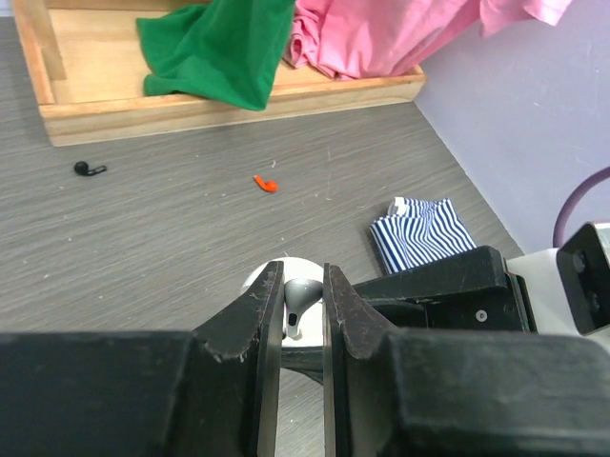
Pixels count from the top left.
Camera-to-surface at (286, 24) range (centimeters)? Roughly is fine. Number only.

37

Which has the larger distance to the camera, the surface at (579, 304) or the surface at (152, 185)?

surface at (152, 185)

Let me know the depth of the surface at (322, 437). Use centimeters. Roughly is fine. Number only.

38

Estimate depth: the surface at (43, 40). Use centimeters. Roughly is fine. Number only.

40

What distance is the surface at (235, 206) from the camera at (centimeters)? Roughly is fine. Number only.

46

The surface at (10, 165) is how far from the camera (centimeters)? Roughly is fine. Number only.

39

